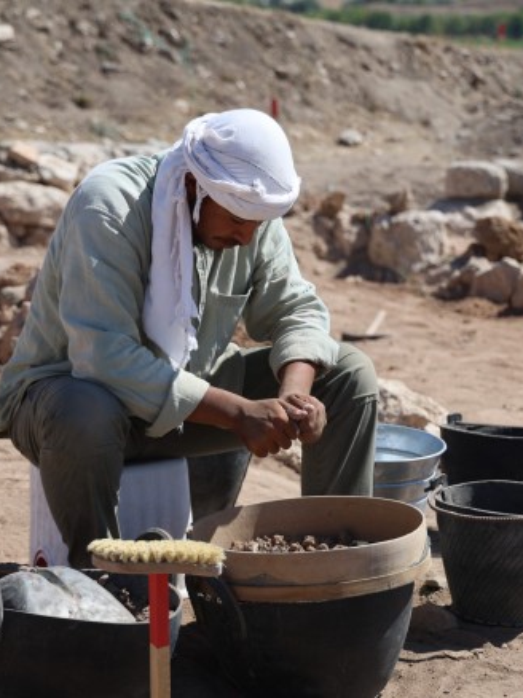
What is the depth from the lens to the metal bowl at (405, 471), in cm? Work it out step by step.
Edge pixels: (413, 428), (397, 500)
Real size across the line of sight ≈ 25.6 cm
Apparent size = sqrt((413 - 397)^2 + (500 - 428)^2) = 74 px
Focal length ≈ 1340 px
Depth = focal length * real size / apparent size = 1340 * 25.6 / 74 = 463.6 cm
